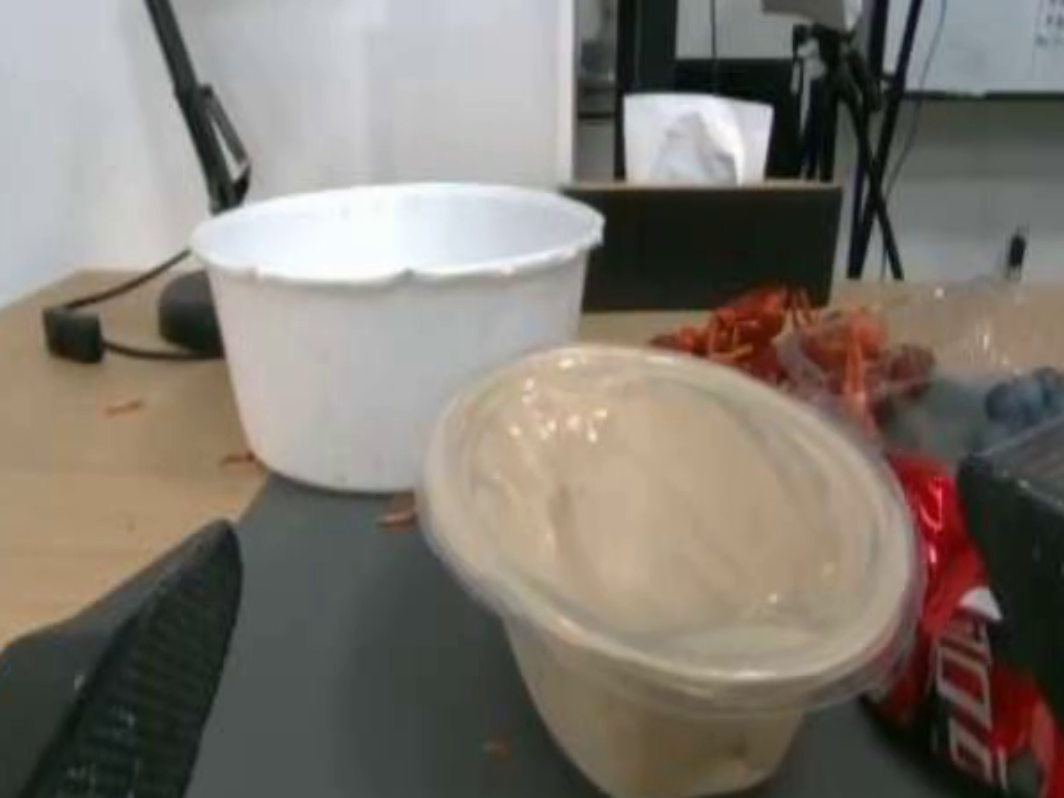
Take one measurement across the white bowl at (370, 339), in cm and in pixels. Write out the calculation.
True size ≈ 17.6 cm
Endpoints: (226, 347), (574, 328)
Size in pixels = √((574 − 226)² + (347 − 328)²) = 349 px
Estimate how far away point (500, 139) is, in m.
0.77
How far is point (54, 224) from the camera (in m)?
0.84
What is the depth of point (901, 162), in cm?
269.0
